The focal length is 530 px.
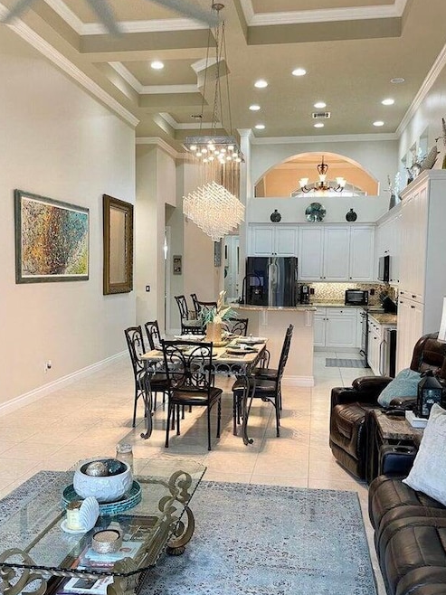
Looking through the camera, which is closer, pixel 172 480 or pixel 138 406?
pixel 172 480

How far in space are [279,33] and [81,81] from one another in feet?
8.77

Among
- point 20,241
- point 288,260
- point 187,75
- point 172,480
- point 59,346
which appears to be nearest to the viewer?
point 172,480

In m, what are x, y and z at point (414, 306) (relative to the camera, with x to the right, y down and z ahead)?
(1.91, 0.09, 5.32)

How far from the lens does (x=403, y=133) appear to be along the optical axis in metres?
9.34

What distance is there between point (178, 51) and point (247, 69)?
931 mm

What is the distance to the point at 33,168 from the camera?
19.6ft

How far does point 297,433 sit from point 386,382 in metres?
1.09

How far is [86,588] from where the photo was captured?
2207 mm

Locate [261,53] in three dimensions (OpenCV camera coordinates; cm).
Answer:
(45, -280, 626)

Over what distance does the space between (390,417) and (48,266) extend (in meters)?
4.41

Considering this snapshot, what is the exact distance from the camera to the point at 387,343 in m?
7.02

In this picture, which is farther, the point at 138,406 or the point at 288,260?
the point at 288,260

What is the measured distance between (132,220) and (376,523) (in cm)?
740

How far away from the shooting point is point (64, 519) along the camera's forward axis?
7.58ft

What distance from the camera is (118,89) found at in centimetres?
776

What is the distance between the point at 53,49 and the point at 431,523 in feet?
20.1

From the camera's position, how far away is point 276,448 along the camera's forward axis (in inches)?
179

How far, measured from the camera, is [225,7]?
17.2 feet

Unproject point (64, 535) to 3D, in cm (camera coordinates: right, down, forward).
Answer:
(-66, 100, 220)

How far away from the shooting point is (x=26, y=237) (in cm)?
580

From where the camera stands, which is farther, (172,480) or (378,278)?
(378,278)

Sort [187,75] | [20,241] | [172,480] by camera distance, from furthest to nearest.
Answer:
[187,75], [20,241], [172,480]
